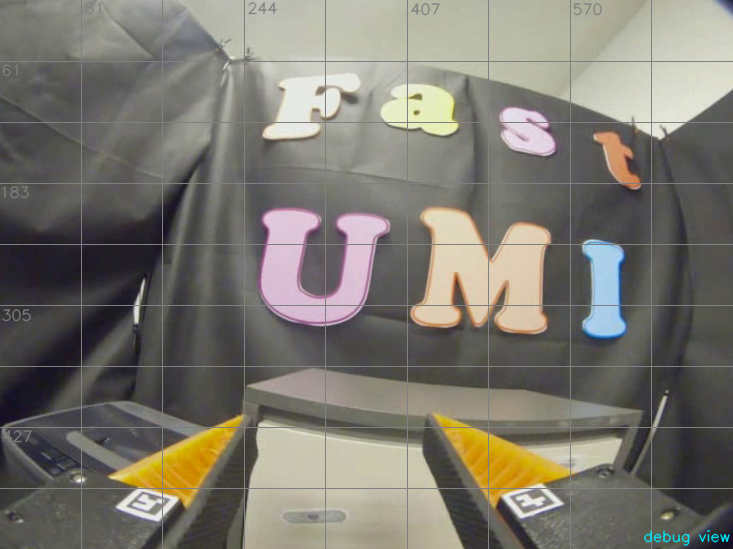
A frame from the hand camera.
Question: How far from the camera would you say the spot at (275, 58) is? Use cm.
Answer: 81.9cm

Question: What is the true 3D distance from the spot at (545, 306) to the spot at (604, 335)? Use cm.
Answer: 18.8cm

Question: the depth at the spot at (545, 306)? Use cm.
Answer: 64.5cm

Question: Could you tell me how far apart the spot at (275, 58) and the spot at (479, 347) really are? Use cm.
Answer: 104.4cm

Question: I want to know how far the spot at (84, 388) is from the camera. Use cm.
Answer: 50.8cm

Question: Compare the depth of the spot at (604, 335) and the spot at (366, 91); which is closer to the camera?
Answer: the spot at (604, 335)

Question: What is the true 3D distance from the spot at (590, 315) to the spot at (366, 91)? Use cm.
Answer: 82.6cm

